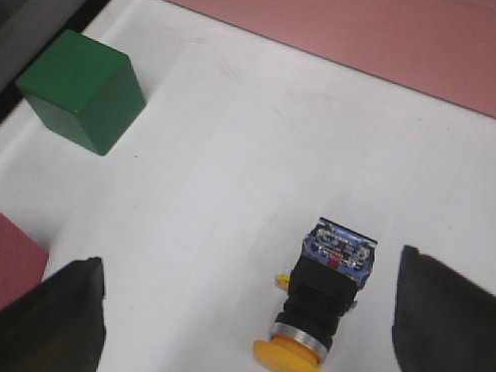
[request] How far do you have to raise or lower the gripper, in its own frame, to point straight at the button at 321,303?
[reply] Down 0.066 m
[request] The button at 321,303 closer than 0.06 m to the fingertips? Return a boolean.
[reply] False
